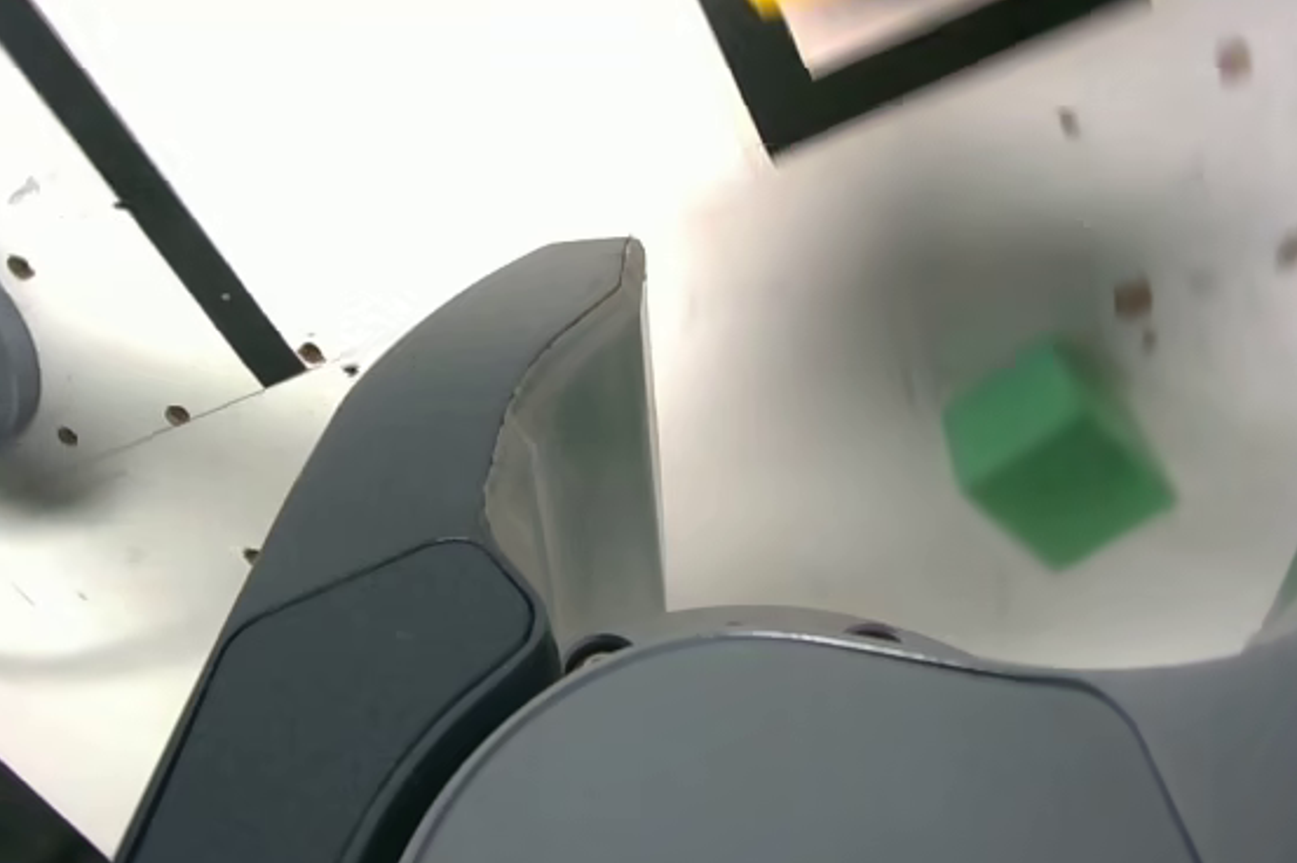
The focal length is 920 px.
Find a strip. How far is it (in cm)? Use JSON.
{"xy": [8, 12], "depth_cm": 26.3}
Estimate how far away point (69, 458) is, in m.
0.346
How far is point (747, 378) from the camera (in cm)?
28.4
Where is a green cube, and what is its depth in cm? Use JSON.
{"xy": [1054, 460], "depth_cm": 23.5}
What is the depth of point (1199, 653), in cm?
30.7
